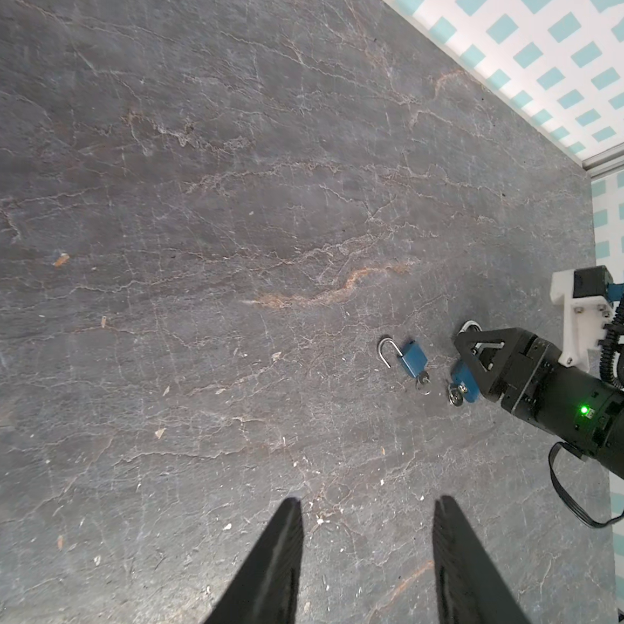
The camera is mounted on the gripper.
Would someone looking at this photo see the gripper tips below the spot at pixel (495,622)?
No.
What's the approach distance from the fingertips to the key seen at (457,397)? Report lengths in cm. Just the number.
25
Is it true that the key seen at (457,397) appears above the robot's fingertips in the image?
Yes.
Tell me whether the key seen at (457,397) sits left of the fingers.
No.
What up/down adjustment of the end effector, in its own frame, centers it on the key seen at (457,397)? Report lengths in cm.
down 16
